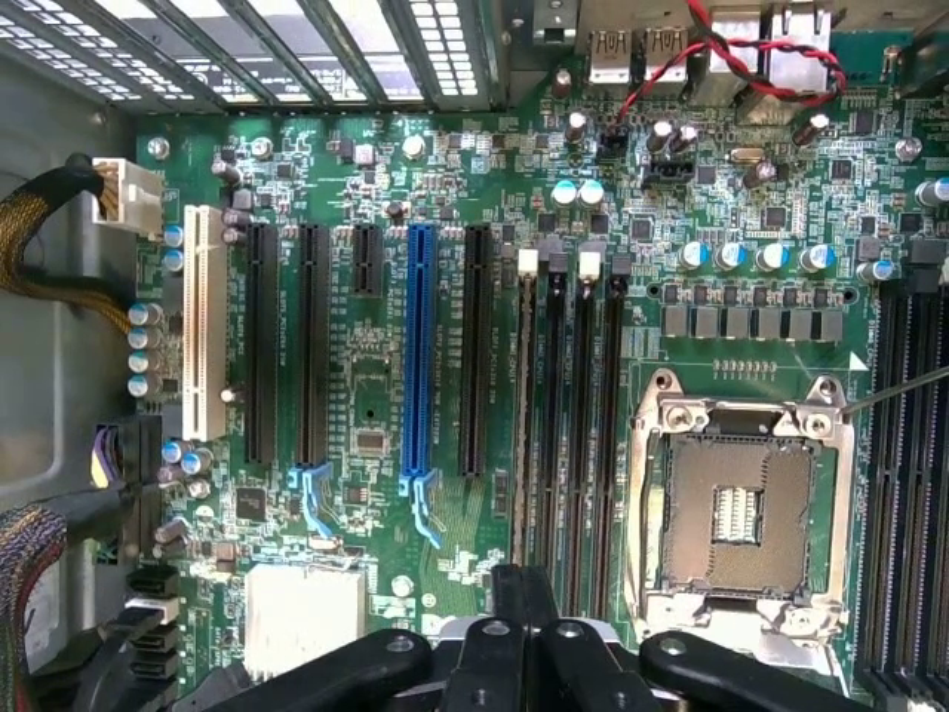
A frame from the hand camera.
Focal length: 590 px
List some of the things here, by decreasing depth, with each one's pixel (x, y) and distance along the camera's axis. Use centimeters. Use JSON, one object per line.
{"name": "black ram slot", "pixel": [261, 304], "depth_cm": 21.7}
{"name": "cylindrical capacitor", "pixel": [229, 174], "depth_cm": 21.6}
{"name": "black pcie slot", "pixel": [604, 493], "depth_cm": 21.3}
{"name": "black pcie slot", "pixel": [315, 245], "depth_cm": 21.2}
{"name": "blue pcie slot", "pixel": [415, 475], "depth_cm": 21.1}
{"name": "white pci slot", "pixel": [205, 255], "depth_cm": 21.0}
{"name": "black pcie slot", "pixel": [479, 248], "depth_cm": 20.7}
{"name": "cylindrical capacitor", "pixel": [564, 193], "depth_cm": 20.3}
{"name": "cylindrical capacitor", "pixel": [590, 195], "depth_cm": 20.2}
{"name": "cylindrical capacitor", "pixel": [693, 255], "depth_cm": 20.0}
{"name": "cylindrical capacitor", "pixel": [730, 255], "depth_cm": 19.9}
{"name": "cylindrical capacitor", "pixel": [577, 122], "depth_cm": 19.8}
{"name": "cylindrical capacitor", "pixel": [773, 257], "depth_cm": 19.8}
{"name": "cylindrical capacitor", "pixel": [660, 134], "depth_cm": 19.6}
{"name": "cylindrical capacitor", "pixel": [816, 258], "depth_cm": 19.6}
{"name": "cylindrical capacitor", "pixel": [684, 138], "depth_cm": 19.5}
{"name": "cylindrical capacitor", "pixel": [872, 272], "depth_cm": 19.4}
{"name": "cylindrical capacitor", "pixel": [762, 172], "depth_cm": 19.3}
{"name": "cylindrical capacitor", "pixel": [931, 193], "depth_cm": 19.3}
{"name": "cylindrical capacitor", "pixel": [816, 123], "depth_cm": 19.0}

